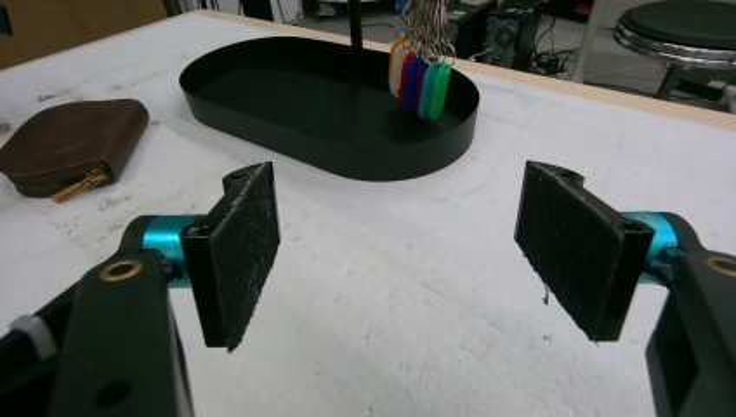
Pixel (478, 297) sits twenty centimetres from the camera.
The distance from the camera to pixel (568, 271) is nine centimetres.
The real-world distance between pixel (429, 384) and pixel (558, 131) is approximately twenty-four centimetres.
Pixel (478, 297) lies at a distance from pixel (351, 245) of about eight centimetres.
The segment joining pixel (568, 271) and pixel (316, 391) has a length of twelve centimetres.
Looking at pixel (316, 391) and pixel (351, 245), the camera sits closer to pixel (316, 391).
When pixel (429, 384) and pixel (558, 131) are compared by camera distance, the farther is pixel (558, 131).
From the viewpoint of this photo, pixel (424, 370) is seventeen centimetres away.
